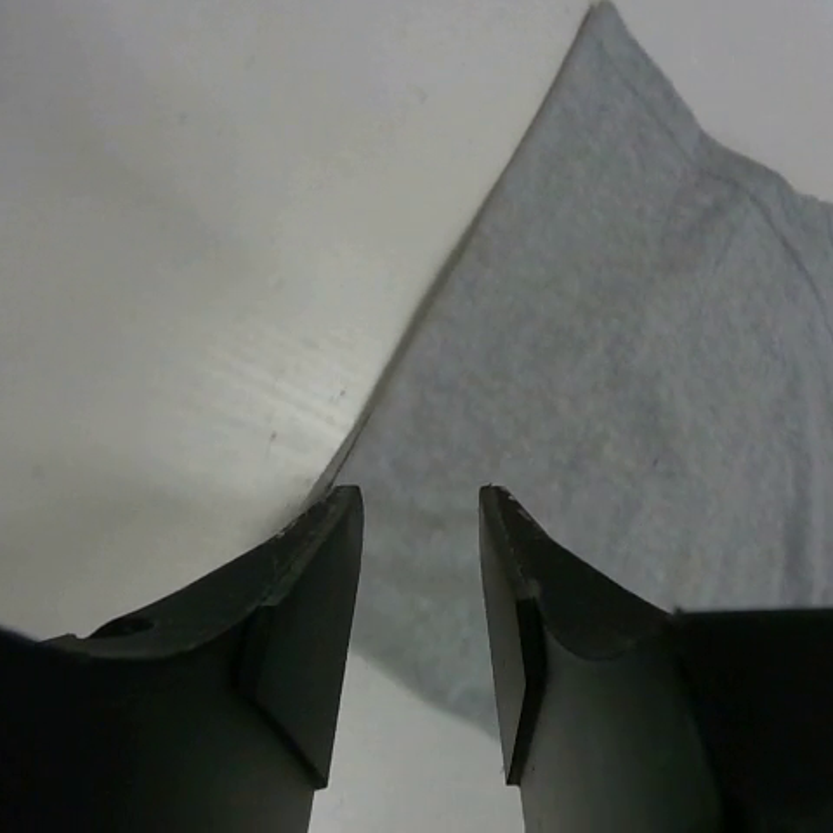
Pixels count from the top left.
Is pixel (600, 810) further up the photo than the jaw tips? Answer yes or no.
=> no
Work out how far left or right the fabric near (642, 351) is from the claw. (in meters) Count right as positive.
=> 0.099
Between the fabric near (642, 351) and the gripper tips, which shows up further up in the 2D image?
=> the fabric near (642, 351)
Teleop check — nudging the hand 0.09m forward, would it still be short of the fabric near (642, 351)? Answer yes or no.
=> yes
